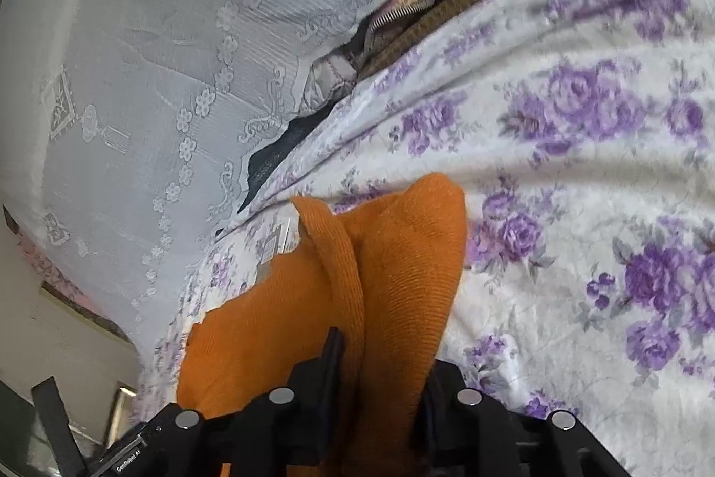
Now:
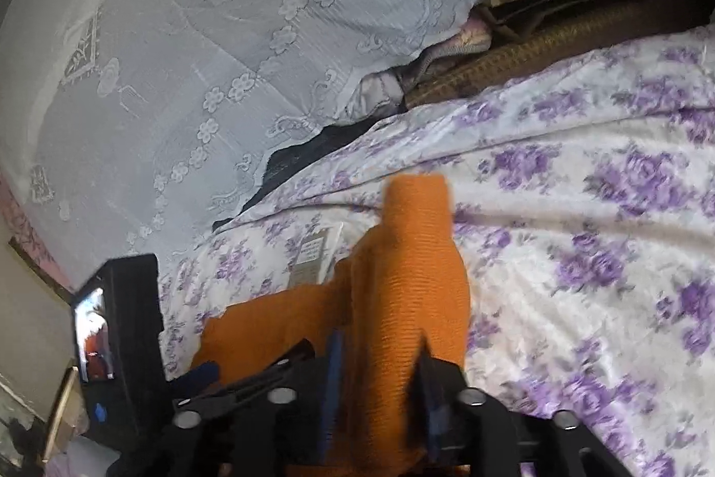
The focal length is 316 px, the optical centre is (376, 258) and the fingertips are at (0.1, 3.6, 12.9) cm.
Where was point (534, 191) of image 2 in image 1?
[441, 150]
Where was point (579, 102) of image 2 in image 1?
[489, 30]
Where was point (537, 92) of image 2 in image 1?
[454, 35]
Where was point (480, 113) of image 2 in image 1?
[397, 75]
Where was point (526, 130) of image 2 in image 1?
[432, 81]
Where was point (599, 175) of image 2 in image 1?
[515, 111]
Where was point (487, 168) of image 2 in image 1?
[397, 134]
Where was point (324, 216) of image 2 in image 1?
[280, 213]
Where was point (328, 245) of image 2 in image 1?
[280, 242]
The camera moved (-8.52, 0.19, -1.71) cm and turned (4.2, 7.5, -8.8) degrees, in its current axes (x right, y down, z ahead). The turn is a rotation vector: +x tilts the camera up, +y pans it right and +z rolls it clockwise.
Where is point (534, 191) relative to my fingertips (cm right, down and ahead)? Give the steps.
In image 1: (441, 150)
Lens distortion: too large to triangulate
Depth by eye ≈ 19.3 cm
Right of the camera ≈ 10.7 cm
Down from the camera ≈ -4.6 cm
From the fingertips = (right, down, depth) − fingertips = (10.7, -4.6, 19.3) − (0.1, 3.6, 12.9) = (10.6, -8.2, 6.4) cm
Between the fingers? no
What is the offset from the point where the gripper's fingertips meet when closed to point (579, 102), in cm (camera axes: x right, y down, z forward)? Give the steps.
In image 1: (489, 30)
Lens distortion: too large to triangulate
Depth by eye ≈ 18.2 cm
Right of the camera ≈ 15.4 cm
Down from the camera ≈ -11.9 cm
From the fingertips = (right, down, depth) − fingertips = (15.4, -11.9, 18.2) − (0.1, 3.6, 12.9) = (15.3, -15.5, 5.3) cm
Between the fingers? no
